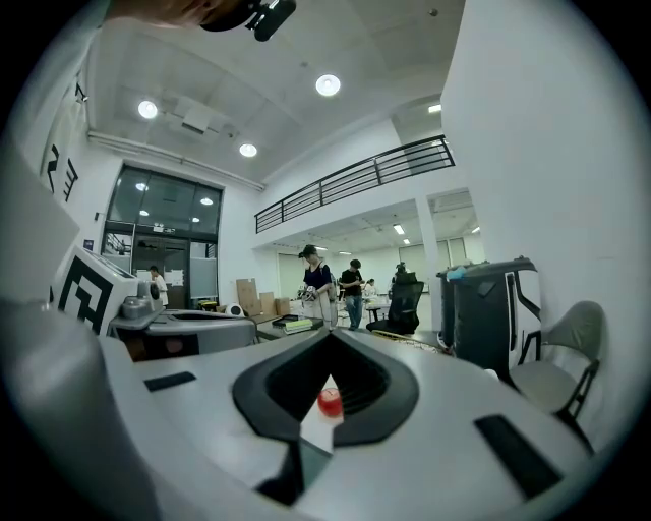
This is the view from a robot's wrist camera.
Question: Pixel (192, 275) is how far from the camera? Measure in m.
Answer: 3.646 m

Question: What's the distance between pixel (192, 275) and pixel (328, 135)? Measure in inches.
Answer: 224.2 in

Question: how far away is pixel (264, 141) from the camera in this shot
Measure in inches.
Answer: 158.5 in

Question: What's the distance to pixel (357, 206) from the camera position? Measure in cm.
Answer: 313.5 cm

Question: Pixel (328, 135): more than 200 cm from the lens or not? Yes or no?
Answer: yes

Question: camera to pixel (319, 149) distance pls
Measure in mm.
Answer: 4159 mm

